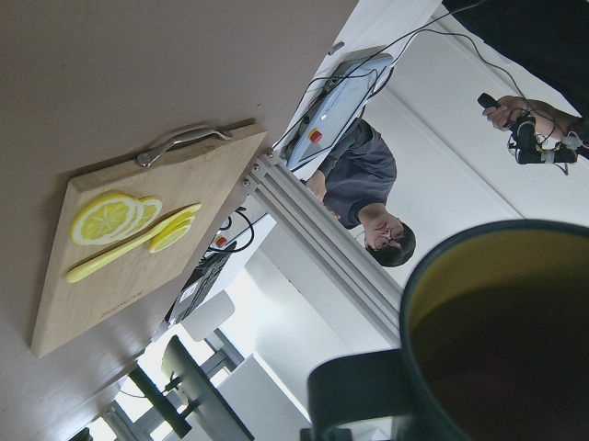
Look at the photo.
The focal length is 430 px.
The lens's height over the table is 8 in.
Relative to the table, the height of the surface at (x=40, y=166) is 0 in.
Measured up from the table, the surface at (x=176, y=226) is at 1 in.
